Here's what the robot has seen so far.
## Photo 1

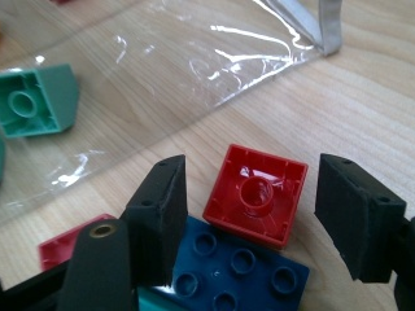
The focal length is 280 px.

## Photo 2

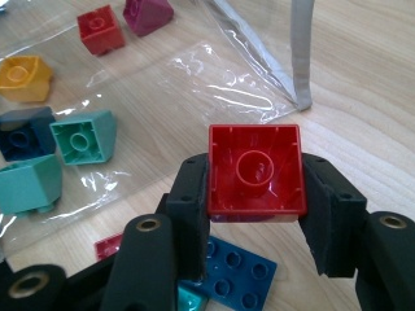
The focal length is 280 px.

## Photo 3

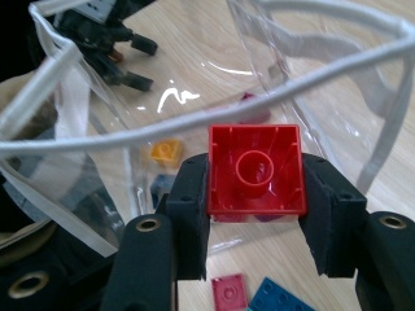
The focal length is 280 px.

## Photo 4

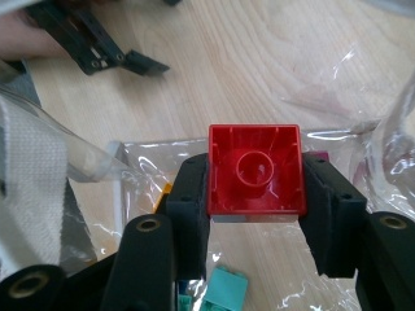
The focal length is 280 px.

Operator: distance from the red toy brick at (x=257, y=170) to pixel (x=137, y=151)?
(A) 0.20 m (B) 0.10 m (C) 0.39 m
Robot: (A) 0.20 m
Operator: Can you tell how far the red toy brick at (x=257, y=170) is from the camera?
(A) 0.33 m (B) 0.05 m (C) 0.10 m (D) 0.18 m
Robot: (C) 0.10 m
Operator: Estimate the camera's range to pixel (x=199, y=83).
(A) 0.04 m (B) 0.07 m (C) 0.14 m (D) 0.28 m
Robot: (D) 0.28 m
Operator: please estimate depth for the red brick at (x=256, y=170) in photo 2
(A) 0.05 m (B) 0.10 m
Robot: (B) 0.10 m
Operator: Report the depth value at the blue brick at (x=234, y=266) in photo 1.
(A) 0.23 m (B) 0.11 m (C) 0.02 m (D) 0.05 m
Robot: (B) 0.11 m
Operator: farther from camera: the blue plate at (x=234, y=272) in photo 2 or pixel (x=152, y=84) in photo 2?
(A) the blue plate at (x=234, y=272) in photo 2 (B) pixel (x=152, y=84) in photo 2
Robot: (B) pixel (x=152, y=84) in photo 2
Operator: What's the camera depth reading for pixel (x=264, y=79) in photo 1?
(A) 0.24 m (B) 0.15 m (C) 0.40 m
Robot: (B) 0.15 m
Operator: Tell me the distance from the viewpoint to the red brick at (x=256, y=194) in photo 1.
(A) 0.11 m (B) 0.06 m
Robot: (A) 0.11 m
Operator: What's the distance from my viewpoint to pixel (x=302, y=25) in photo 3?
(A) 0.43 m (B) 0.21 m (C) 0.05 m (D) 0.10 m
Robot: (A) 0.43 m
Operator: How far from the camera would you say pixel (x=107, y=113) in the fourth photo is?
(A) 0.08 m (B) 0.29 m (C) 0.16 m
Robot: (B) 0.29 m
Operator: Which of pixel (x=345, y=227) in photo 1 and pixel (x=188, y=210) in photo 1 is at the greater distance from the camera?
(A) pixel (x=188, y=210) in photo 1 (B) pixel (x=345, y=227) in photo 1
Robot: (A) pixel (x=188, y=210) in photo 1
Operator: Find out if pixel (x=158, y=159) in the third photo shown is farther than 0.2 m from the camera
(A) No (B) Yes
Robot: (B) Yes
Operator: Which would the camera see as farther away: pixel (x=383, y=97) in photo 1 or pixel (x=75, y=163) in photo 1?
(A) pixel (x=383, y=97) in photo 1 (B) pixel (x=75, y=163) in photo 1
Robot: (B) pixel (x=75, y=163) in photo 1
